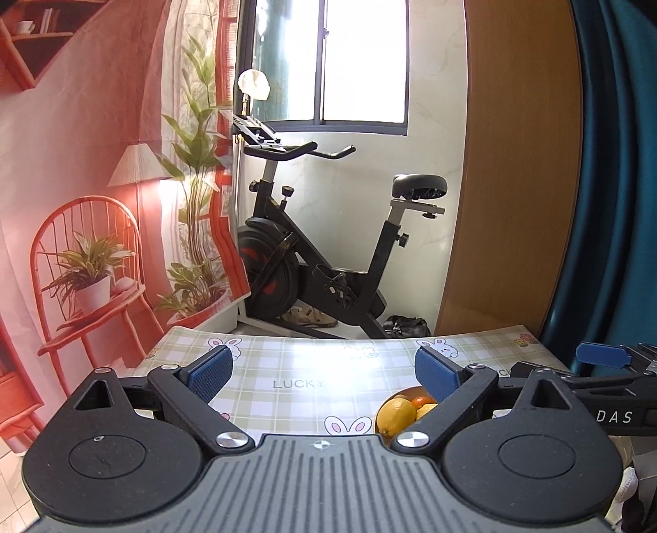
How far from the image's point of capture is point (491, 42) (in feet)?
1.613

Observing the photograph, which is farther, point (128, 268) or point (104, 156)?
point (128, 268)

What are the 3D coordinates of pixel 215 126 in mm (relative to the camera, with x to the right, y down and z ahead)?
(-405, -579, 1029)

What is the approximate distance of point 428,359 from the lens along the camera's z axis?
12.2cm

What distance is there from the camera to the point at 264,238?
1.345 meters

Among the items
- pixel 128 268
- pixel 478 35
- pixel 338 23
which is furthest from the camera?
pixel 338 23

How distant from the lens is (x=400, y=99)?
1305 millimetres

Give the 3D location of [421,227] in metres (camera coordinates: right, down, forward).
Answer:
(0.454, -0.224, 1.330)

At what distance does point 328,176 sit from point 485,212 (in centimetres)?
93.2

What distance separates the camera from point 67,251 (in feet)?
1.981

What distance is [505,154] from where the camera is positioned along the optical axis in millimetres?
591

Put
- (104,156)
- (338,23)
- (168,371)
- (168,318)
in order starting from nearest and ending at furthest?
(168,371) → (104,156) → (168,318) → (338,23)

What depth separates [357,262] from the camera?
5.062 feet

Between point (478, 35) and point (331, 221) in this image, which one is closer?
point (478, 35)

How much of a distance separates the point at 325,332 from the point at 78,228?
3.842ft

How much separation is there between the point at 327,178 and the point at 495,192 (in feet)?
3.128

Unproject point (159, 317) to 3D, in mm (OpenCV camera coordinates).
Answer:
(-579, 148, 986)

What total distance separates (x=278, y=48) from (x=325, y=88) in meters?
0.431

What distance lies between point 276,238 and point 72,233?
84.9 cm

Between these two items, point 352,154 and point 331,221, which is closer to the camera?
point 352,154

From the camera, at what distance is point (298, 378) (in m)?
0.531

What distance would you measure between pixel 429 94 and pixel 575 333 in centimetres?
110.2

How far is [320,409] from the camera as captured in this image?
464 mm
